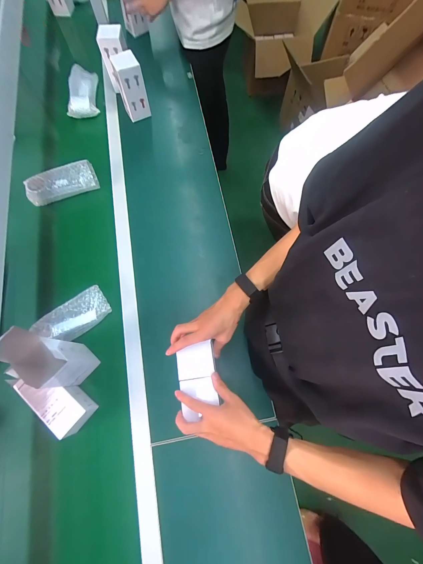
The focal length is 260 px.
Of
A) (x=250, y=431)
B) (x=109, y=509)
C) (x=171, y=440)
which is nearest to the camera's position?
(x=250, y=431)

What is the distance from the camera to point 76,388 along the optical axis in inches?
23.61

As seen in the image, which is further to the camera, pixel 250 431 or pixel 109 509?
pixel 109 509

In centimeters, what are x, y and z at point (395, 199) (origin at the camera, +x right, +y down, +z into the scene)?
(15.8, -7.1, 22.0)

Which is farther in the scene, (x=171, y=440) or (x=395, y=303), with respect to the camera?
(x=171, y=440)

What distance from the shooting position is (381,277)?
0.239 meters

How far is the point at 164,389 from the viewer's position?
0.681m

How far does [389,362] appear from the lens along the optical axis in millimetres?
240

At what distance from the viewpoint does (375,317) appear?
0.259 m

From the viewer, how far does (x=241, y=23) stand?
1560mm

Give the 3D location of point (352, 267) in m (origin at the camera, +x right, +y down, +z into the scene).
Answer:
(0.146, -0.015, 0.267)

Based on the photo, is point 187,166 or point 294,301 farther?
point 187,166

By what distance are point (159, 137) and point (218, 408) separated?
0.903m

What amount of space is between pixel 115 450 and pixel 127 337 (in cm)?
35.4

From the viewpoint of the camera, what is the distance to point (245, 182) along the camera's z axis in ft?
6.313

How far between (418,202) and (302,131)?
0.591 m

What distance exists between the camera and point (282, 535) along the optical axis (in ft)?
1.983

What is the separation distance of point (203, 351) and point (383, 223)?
370mm

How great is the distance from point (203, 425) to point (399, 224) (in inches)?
15.66

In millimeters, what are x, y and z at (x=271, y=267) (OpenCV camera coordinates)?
(107, -27, 458)

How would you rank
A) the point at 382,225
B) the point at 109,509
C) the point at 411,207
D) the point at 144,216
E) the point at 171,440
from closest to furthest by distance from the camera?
1. the point at 411,207
2. the point at 382,225
3. the point at 171,440
4. the point at 109,509
5. the point at 144,216

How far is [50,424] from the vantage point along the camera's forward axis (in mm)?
543

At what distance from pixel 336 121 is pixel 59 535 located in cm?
123.5
